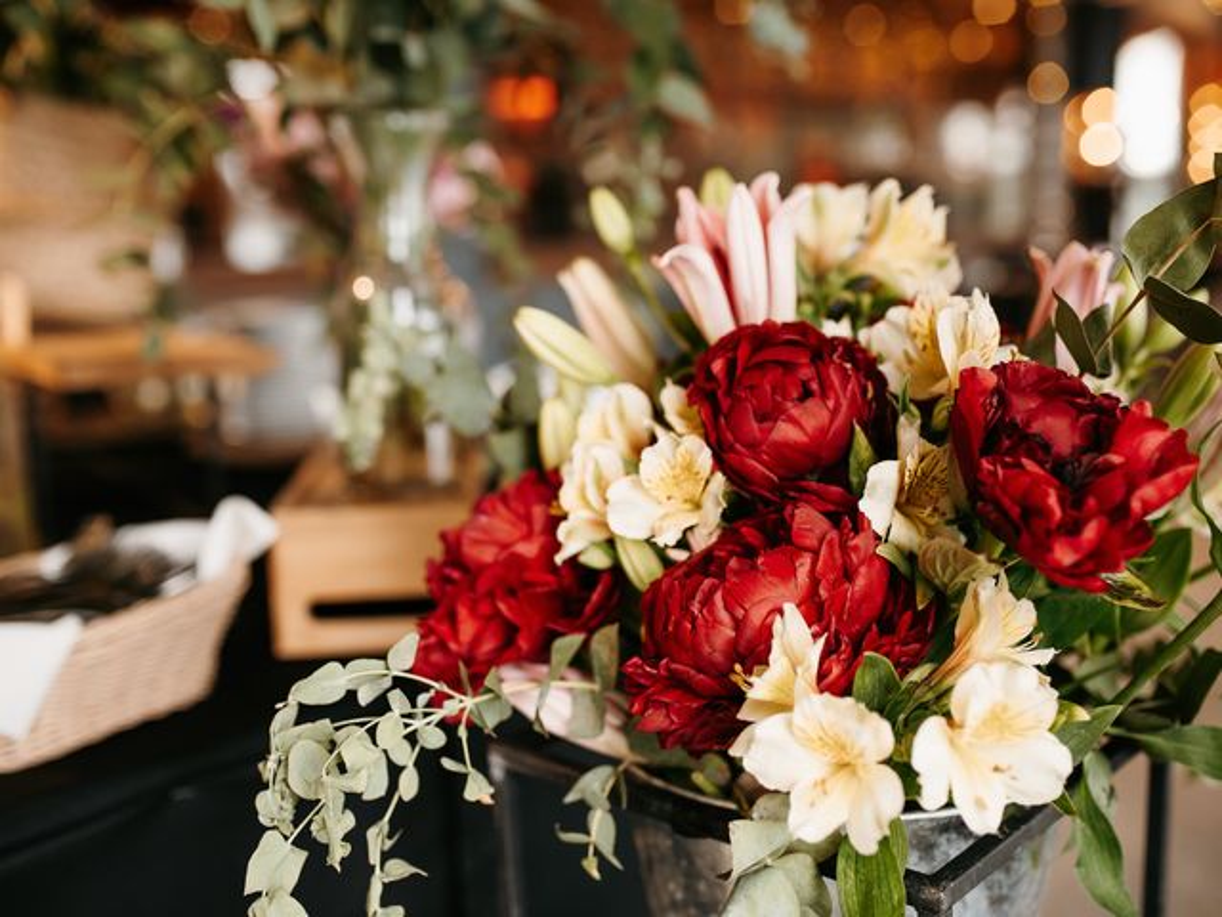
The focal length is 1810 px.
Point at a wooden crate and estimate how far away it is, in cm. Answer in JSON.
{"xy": [354, 554], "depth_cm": 119.5}
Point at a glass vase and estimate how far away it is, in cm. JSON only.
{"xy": [392, 300], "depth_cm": 122.7}
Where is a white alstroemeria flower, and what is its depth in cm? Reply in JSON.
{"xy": [991, 746], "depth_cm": 64.7}
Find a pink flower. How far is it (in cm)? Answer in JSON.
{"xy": [736, 256], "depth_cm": 78.0}
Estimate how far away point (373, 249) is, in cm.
124.5
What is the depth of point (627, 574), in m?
0.773
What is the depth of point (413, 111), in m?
1.199
